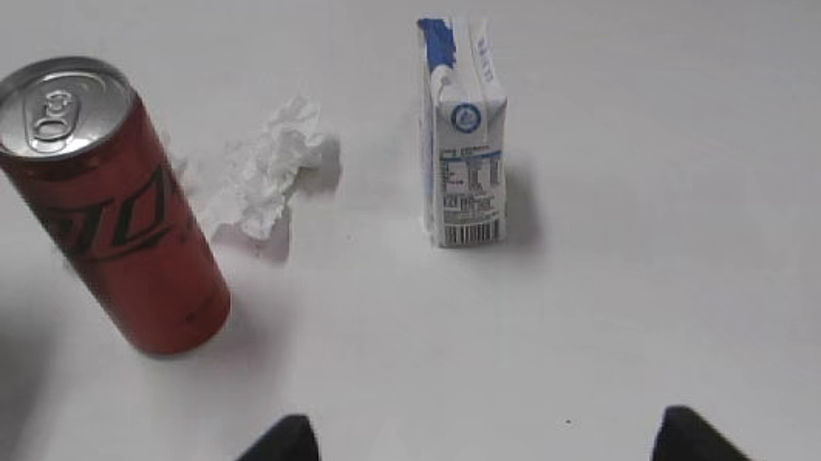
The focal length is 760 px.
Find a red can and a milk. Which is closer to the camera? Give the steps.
Red can: at (119, 214), depth: about 29.6 cm
Milk: at (463, 132), depth: about 35.2 cm
Depths: 29.6 < 35.2
Closer to the camera: red can
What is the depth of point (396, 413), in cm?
36.9
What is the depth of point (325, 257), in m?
0.418
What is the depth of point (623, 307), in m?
0.408
